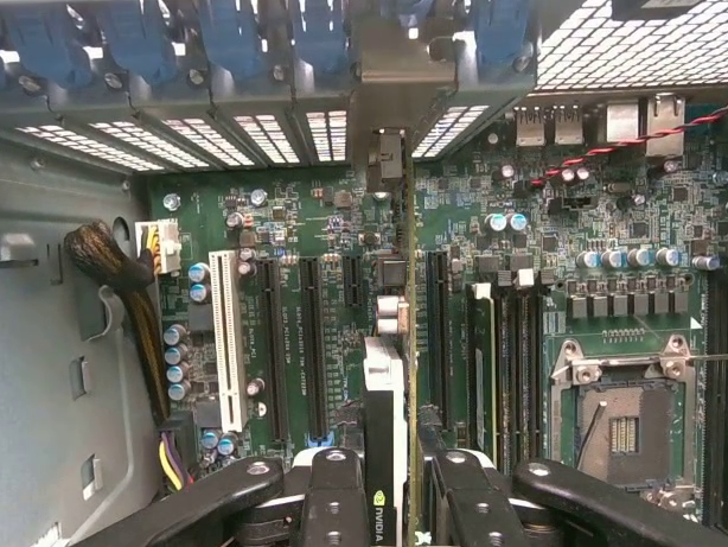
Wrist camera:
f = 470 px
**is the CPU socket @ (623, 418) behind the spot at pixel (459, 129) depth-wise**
yep

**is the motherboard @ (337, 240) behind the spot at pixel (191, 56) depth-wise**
yep

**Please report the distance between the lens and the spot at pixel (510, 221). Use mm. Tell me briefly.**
From the lens, the spot at pixel (510, 221) is about 225 mm away.

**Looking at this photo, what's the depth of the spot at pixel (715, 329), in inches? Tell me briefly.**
From where the picture was taken, the spot at pixel (715, 329) is about 9.4 in away.

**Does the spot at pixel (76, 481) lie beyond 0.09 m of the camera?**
yep

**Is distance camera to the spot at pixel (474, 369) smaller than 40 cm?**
yep

